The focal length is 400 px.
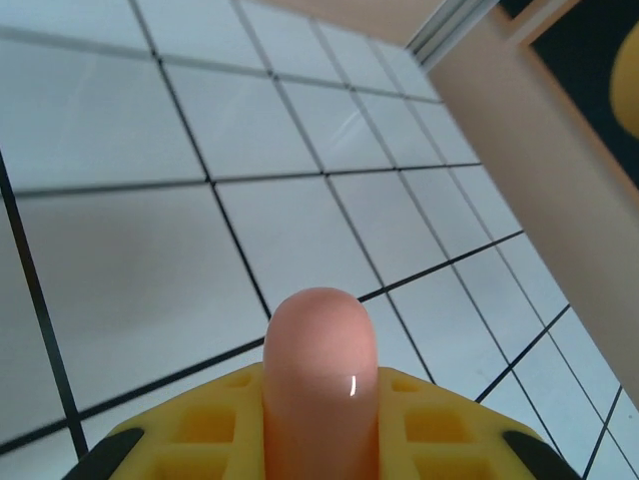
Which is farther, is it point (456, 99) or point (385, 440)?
point (456, 99)

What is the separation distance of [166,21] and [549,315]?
0.450 m

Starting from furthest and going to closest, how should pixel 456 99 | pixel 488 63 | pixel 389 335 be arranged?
1. pixel 456 99
2. pixel 488 63
3. pixel 389 335

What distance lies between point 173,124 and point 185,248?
0.283ft

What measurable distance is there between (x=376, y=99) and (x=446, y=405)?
1.310ft

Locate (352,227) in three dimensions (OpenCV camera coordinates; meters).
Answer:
(0.024, -0.009, 0.298)

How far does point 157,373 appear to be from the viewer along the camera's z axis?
172mm

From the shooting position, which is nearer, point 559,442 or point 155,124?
point 155,124

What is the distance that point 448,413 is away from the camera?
0.069 meters

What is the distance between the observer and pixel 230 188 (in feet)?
0.812

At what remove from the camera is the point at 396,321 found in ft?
0.908

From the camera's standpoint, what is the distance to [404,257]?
318 mm

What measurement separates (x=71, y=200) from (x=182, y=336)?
83 millimetres

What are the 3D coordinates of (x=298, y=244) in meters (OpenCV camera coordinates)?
(-0.013, 0.003, 0.259)

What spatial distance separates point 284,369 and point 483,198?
17.66 inches

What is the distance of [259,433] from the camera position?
62 millimetres

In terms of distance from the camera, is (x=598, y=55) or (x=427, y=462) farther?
(x=598, y=55)

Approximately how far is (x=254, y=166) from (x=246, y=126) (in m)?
0.036

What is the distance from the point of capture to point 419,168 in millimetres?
406

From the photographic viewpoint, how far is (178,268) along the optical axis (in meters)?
0.202

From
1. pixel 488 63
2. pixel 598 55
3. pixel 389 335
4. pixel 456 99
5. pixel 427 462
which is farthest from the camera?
pixel 456 99

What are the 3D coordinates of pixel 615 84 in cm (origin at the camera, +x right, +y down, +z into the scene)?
(35.1, -18.4, 46.8)

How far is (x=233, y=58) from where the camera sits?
0.313 meters
